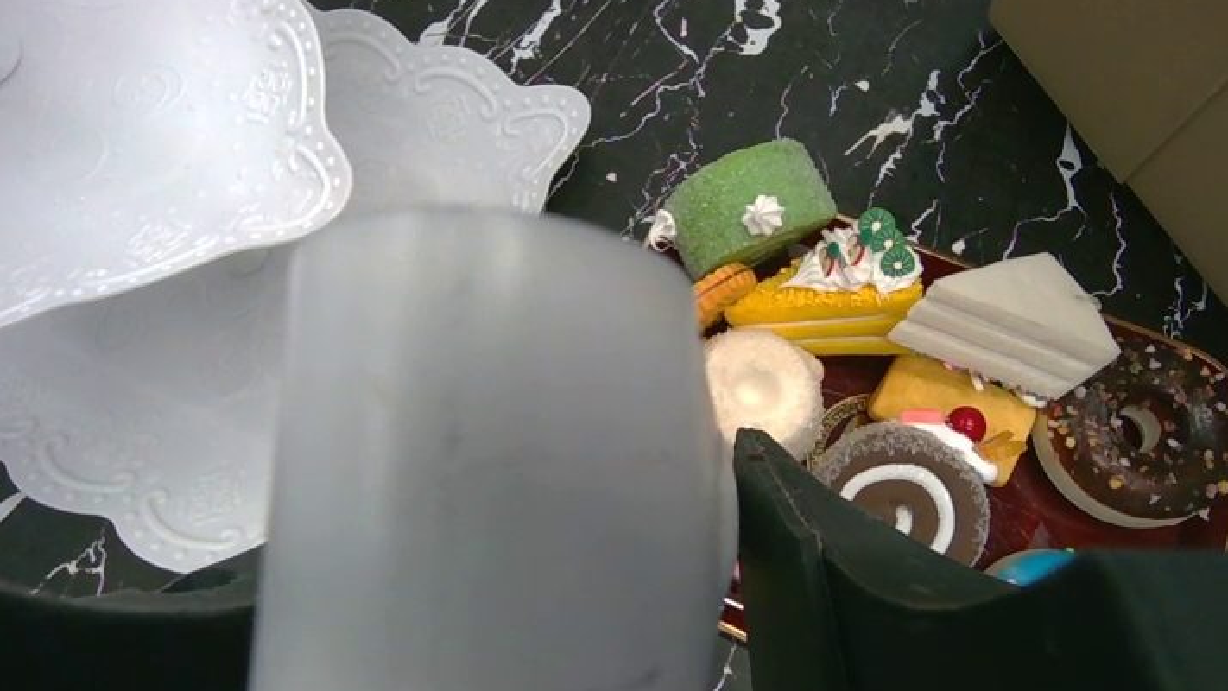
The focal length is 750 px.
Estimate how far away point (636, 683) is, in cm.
7.7
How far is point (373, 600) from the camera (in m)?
0.067
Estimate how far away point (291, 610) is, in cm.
6.5
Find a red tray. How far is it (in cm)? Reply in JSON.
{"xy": [1037, 520], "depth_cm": 27.9}
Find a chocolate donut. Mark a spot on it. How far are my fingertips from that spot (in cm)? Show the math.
Where the fingertips would meet: at (609, 445), depth ≈ 14.9 cm
Chocolate donut: at (1144, 434), depth ≈ 26.8 cm
Forward = object depth - fingertip depth = 26.8 - 14.9 = 11.9 cm
Right of the fingertips ≈ 18.7 cm
Down from the fingertips ≈ 1.0 cm
Total distance = √(forward² + right² + down²) = √(11.9² + 18.7² + 1.0²) = 22.2 cm
